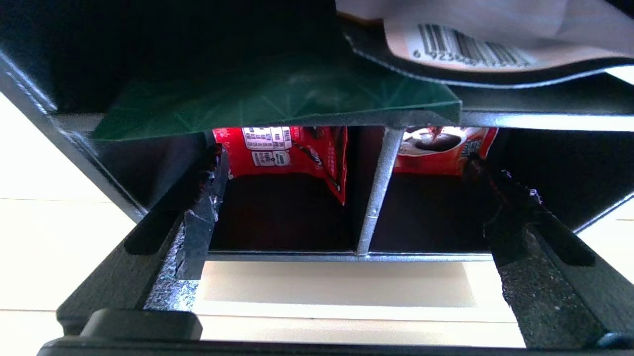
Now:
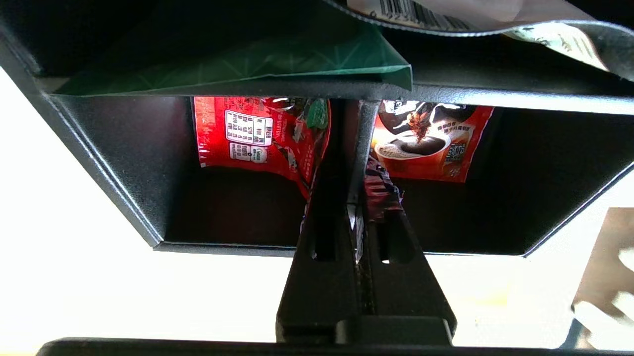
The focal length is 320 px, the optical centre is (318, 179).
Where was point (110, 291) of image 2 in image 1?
out of view
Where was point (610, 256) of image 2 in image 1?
out of view
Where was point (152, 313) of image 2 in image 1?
[58, 225]
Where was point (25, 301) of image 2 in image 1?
out of view
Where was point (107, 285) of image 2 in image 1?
out of view
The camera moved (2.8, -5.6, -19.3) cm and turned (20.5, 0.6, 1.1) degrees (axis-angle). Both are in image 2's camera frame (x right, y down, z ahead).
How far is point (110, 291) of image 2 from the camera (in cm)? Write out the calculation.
Same point in image 1: out of view, so can't triangulate
Depth ≈ 35.1 cm
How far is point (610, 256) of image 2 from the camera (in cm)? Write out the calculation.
Same point in image 1: out of view, so can't triangulate
Depth ≈ 72.3 cm
